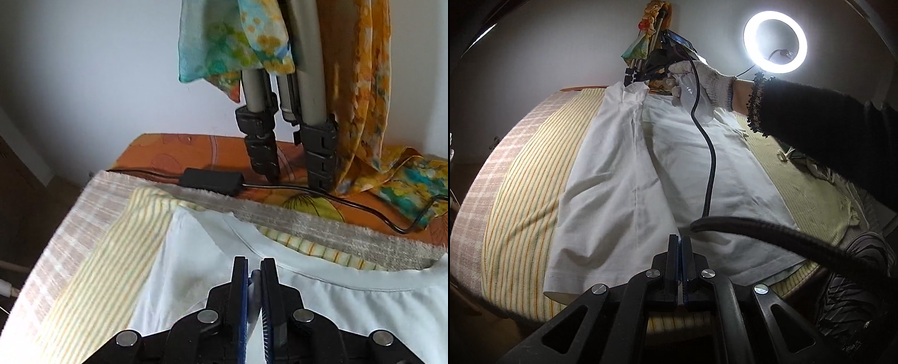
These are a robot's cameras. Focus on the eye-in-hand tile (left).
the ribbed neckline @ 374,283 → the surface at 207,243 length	122 millimeters
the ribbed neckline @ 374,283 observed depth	133 millimeters
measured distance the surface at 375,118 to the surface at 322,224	89 millimeters
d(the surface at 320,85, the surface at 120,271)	226 millimeters
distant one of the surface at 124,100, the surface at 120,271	the surface at 124,100
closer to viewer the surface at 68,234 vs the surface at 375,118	the surface at 375,118
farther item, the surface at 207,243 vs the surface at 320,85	the surface at 207,243
